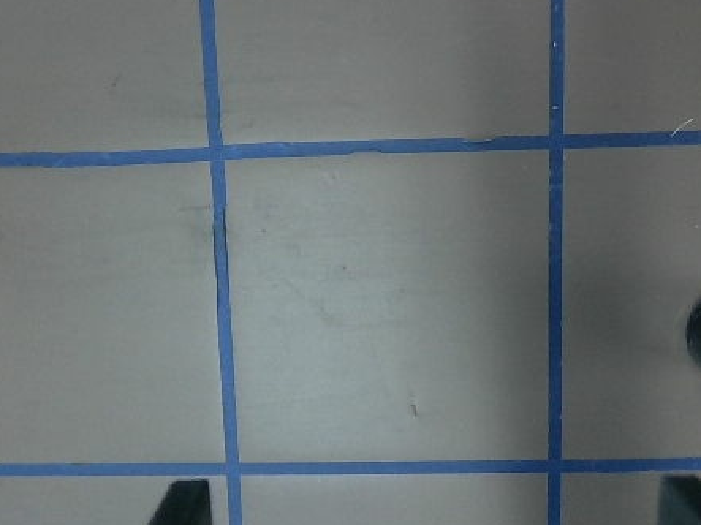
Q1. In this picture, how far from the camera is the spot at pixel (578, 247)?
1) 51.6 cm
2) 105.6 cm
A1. 1

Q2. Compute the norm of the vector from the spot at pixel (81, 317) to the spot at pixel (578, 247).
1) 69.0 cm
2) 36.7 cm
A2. 2

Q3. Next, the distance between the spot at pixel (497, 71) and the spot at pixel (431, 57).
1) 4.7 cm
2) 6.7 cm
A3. 1

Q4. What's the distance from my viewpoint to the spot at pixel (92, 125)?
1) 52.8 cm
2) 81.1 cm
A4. 1

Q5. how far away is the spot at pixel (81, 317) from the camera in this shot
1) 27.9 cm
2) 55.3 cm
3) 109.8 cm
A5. 2

